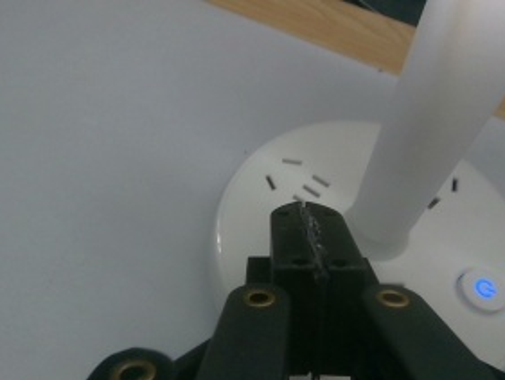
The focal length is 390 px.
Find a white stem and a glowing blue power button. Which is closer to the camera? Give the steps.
White stem: at (459, 99), depth ≈ 7.9 cm
Glowing blue power button: at (480, 289), depth ≈ 12.9 cm
Depths: 7.9 < 12.9
Closer: white stem
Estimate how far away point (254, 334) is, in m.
0.06
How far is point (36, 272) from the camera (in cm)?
15.7
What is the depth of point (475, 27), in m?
0.07
